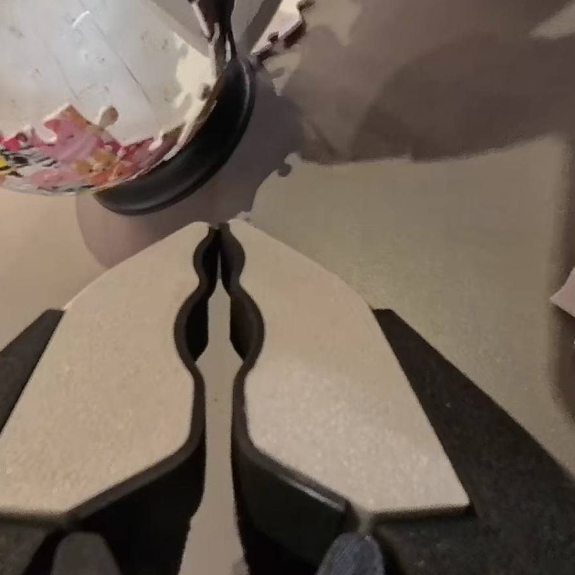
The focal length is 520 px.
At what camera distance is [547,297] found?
141 millimetres

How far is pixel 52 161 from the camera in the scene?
0.149 meters

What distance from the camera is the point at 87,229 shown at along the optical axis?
22.4 centimetres

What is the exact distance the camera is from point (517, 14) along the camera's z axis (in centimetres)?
17.4

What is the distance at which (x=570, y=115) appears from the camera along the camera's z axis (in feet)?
0.509

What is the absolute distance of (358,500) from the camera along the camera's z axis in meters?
0.067
